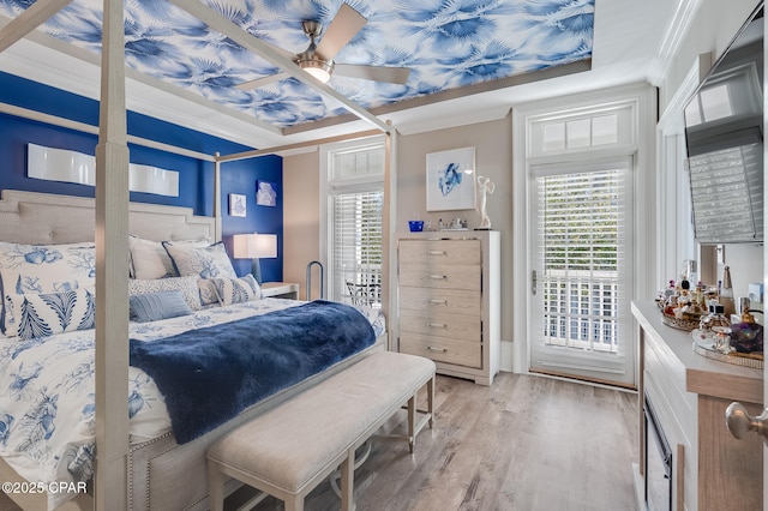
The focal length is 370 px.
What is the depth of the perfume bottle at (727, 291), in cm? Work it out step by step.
Edge pixels: (723, 267), (729, 316)
Actual size ≈ 17.1 cm
Size in pixels = √((729 - 723)² + (316 - 267)²) = 49 px
Distance from the camera = focal length × actual size / size in pixels = 370 × 17.1 / 49 = 129.1 cm
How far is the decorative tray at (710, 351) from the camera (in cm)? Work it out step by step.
Edge pixels: (692, 338), (763, 362)
Actual size ≈ 16.9 cm
Size in pixels = √((763 - 692)² + (362 - 338)²) = 75 px
Distance from the camera = focal length × actual size / size in pixels = 370 × 16.9 / 75 = 83.4 cm
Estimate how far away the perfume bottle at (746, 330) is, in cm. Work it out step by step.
Edge pixels: (746, 307), (746, 353)
Actual size ≈ 10.6 cm
Size in pixels = 353 - 307 = 46 px
Distance from the camera = focal length × actual size / size in pixels = 370 × 10.6 / 46 = 85.3 cm
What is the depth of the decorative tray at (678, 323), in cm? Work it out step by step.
Edge pixels: (662, 321), (698, 325)
Actual size ≈ 12.0 cm
Size in pixels = √((698 - 662)² + (325 - 321)²) = 36 px
Distance from the camera = focal length × actual size / size in pixels = 370 × 12.0 / 36 = 123.3 cm
